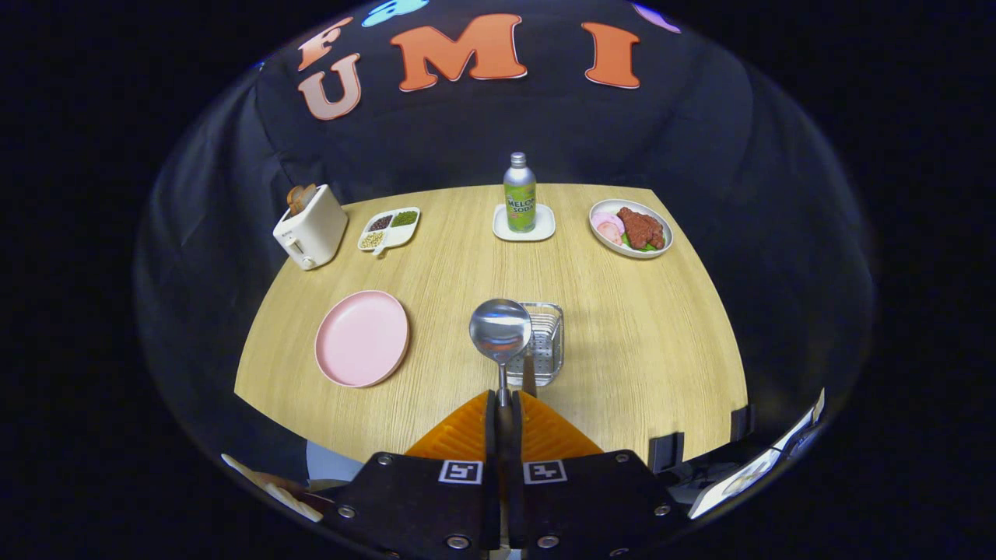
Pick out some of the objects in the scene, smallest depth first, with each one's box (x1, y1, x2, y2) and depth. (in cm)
pink plate: [315, 290, 409, 387], 40.6 cm
green soda bottle: [503, 152, 536, 233], 42.9 cm
white toaster: [273, 184, 348, 270], 47.0 cm
brown meat: [617, 207, 664, 250], 48.2 cm
white divided dish: [493, 203, 556, 241], 54.5 cm
white divided dish: [357, 207, 421, 255], 56.4 cm

